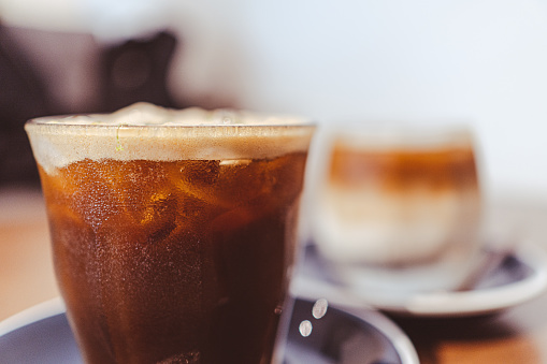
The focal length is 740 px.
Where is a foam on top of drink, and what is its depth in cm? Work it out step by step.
Pixel: (164, 135)
Edge pixels: (29, 137), (313, 131)
Apparent size = sqrt((313 - 29)^2 + (137 - 131)^2) = 284 px
True size ≈ 9.5 cm
Distance = focal length * true size / apparent size = 740 * 9.5 / 284 = 24.8 cm
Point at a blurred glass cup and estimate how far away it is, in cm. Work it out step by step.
Pixel: (400, 208)
Edge pixels: (380, 294), (415, 127)
Apparent size = sqrt((415 - 380)^2 + (294 - 127)^2) = 171 px
True size ≈ 8.4 cm
Distance = focal length * true size / apparent size = 740 * 8.4 / 171 = 36.4 cm
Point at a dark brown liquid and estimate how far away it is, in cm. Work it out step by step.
Pixel: (403, 168)
Edge pixels: (330, 166), (476, 171)
Apparent size = sqrt((476 - 330)^2 + (171 - 166)^2) = 146 px
True size ≈ 7.1 cm
Distance = focal length * true size / apparent size = 740 * 7.1 / 146 = 36.0 cm
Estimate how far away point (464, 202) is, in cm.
36.3
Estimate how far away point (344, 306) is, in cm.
31.4
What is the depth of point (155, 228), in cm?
24.8
